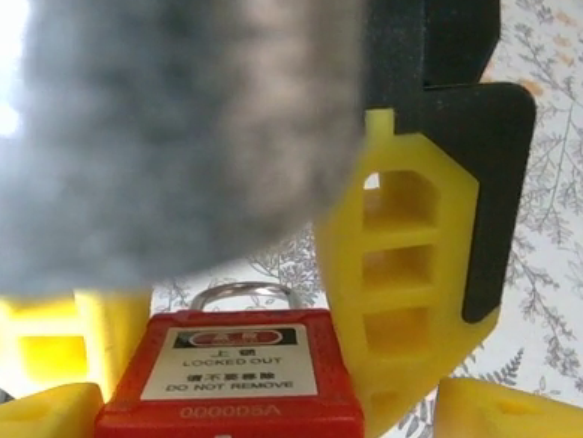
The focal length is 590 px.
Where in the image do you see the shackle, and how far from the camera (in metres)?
[245, 289], 0.301 metres

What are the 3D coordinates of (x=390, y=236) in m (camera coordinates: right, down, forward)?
(0.014, 0.002, 0.084)

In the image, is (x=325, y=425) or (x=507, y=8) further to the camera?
(x=507, y=8)

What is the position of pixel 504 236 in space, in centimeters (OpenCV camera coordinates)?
(3.0, 0.2, 8.5)

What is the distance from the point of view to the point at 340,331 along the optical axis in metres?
0.093

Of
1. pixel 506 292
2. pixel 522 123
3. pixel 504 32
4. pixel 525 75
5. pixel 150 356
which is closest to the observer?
pixel 522 123

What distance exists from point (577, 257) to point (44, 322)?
339 millimetres

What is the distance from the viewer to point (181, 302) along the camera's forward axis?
0.297m

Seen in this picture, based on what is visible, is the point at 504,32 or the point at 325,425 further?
the point at 504,32

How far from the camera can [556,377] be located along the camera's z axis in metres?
0.301

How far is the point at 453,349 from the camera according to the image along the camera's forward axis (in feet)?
0.314

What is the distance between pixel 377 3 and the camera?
0.069 m

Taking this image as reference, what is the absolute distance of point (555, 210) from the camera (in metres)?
0.380

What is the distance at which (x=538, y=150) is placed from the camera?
41.7 cm

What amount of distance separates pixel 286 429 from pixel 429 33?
56 mm

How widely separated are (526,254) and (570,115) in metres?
0.160

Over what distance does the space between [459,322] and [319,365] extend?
0.024 m

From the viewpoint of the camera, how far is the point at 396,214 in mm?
85
